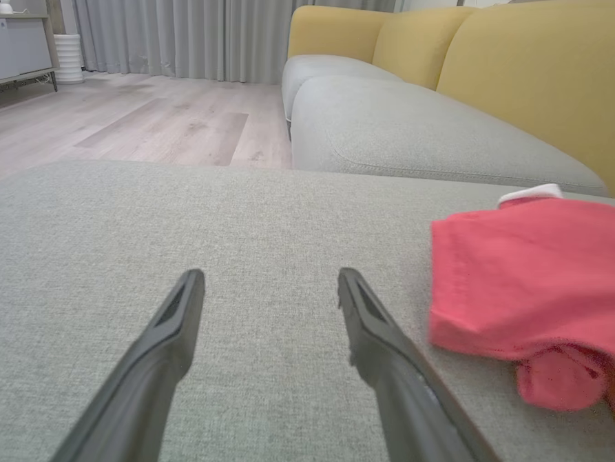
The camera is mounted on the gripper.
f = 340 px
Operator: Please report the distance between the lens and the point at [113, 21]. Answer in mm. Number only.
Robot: 3095
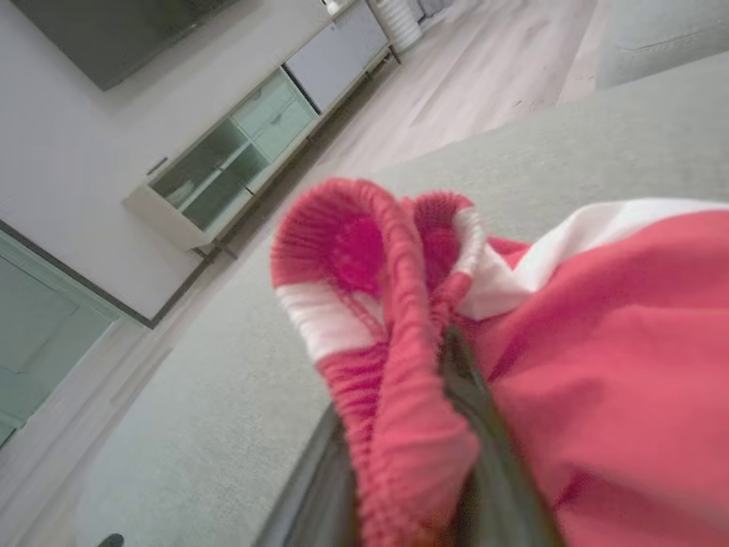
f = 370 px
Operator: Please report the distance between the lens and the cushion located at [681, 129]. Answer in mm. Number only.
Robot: 175
